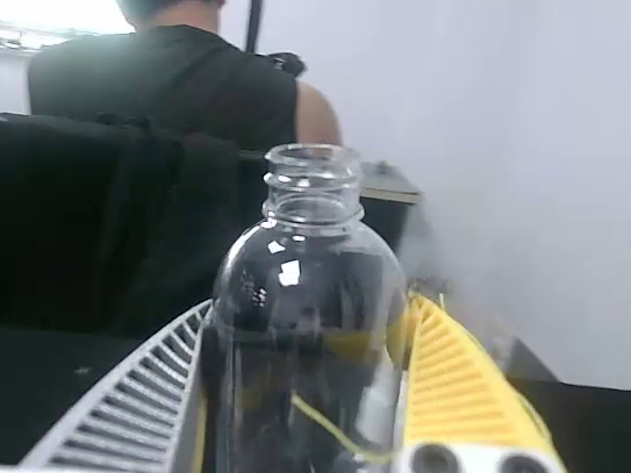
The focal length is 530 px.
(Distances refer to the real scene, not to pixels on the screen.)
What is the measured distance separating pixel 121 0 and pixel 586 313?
43.75 inches

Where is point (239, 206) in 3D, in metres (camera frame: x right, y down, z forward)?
(-0.089, -0.036, 0.616)

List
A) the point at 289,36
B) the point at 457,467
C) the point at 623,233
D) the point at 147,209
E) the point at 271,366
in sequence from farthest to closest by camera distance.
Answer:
the point at 289,36 > the point at 623,233 > the point at 147,209 > the point at 271,366 > the point at 457,467

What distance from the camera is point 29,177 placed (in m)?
0.58

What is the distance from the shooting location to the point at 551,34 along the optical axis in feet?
4.99

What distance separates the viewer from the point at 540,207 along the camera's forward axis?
1427mm

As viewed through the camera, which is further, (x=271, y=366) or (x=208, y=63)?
(x=208, y=63)

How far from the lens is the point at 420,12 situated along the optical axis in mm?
1839

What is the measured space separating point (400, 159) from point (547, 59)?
1.953 ft

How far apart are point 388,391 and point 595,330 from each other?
1.20m

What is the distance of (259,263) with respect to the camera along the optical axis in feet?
0.36

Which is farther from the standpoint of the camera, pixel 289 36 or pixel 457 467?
pixel 289 36

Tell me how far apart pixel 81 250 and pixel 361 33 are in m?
1.52

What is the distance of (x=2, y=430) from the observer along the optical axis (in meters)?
0.35

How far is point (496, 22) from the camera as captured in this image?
1.80 metres

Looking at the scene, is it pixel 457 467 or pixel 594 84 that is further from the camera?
pixel 594 84

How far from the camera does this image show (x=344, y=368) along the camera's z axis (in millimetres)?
106

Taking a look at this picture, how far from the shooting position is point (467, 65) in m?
1.84

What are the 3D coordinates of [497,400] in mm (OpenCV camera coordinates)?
(31, 28, 93)

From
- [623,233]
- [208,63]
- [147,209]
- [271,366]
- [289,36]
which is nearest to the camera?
[271,366]

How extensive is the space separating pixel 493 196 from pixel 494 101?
1.215 feet

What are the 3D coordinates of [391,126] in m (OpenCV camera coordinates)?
(0.278, -0.406, 1.926)

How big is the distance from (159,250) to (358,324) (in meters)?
0.49
